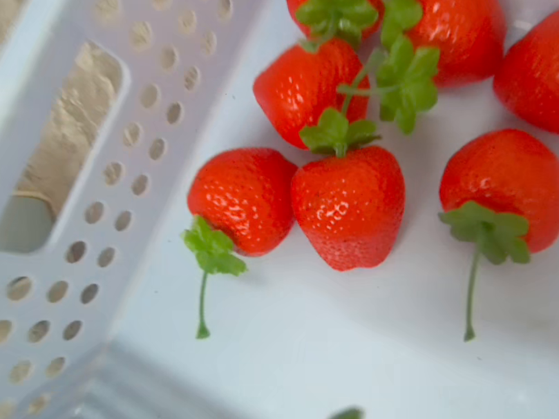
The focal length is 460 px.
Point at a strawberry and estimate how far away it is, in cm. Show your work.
Pixel: (504, 192)
Opposite edges: (439, 187), (528, 262)
Span in the image = √((528 - 439)² + (262 - 187)²) = 116 px
Physical span ≈ 3.4 cm
Distance from the camera = focal length · physical span / span in the image = 460 · 3.4 / 116 = 13.5 cm
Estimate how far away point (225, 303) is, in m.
0.190
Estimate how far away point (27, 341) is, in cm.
16.1
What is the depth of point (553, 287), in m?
0.161
